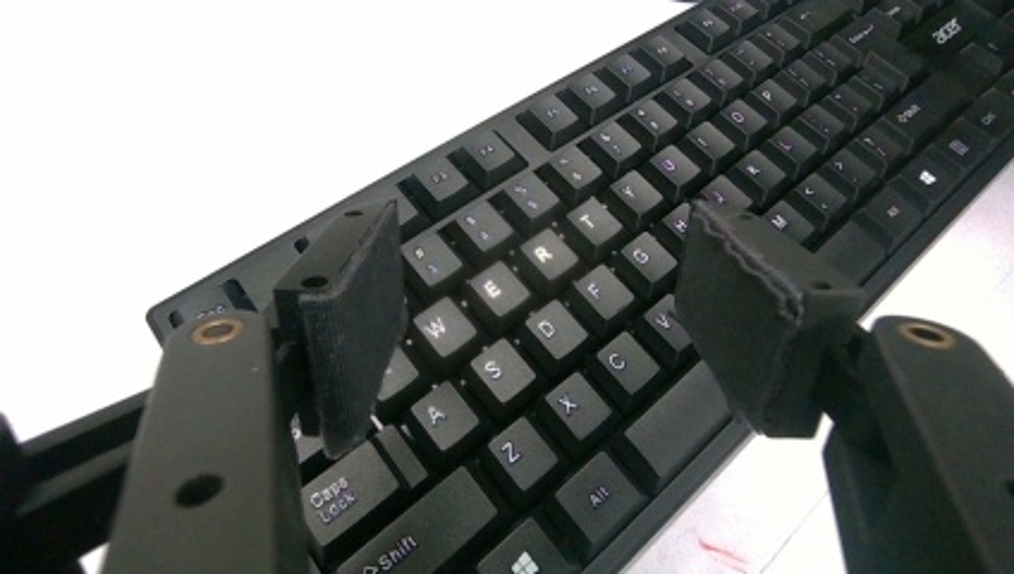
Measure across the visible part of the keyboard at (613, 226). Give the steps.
Real size ~ 12.8 cm
Edge pixels: (539, 94), (738, 446)
Size in the image = sqrt((738 - 539)**2 + (446 - 94)**2) = 404 px
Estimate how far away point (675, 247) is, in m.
0.160
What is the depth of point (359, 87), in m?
0.207
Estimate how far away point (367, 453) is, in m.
0.125
